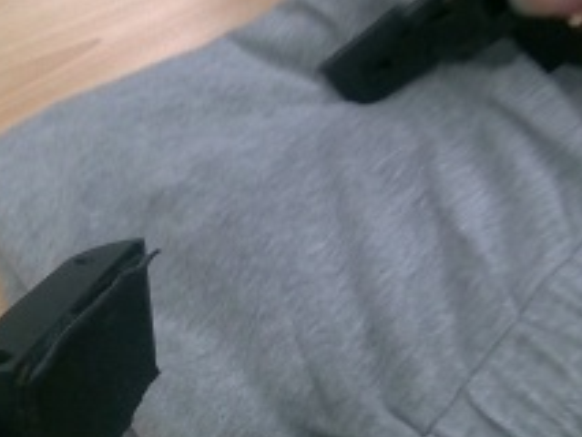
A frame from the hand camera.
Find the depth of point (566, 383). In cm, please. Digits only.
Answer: 16.5
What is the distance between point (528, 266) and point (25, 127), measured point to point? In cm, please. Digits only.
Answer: 17.8
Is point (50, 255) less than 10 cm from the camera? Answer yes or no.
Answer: no
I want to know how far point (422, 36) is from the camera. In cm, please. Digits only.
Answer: 20.4
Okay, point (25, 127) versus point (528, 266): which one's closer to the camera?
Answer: point (528, 266)
